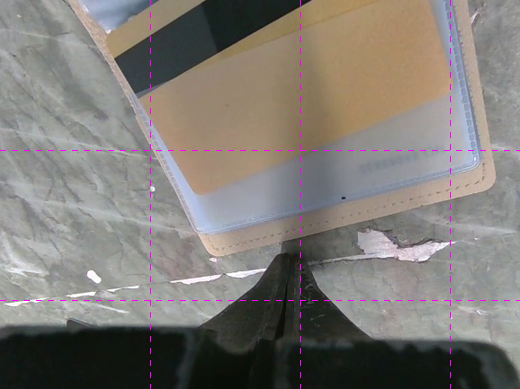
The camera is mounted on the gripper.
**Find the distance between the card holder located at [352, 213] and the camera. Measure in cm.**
13.1

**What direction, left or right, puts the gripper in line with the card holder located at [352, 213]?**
right

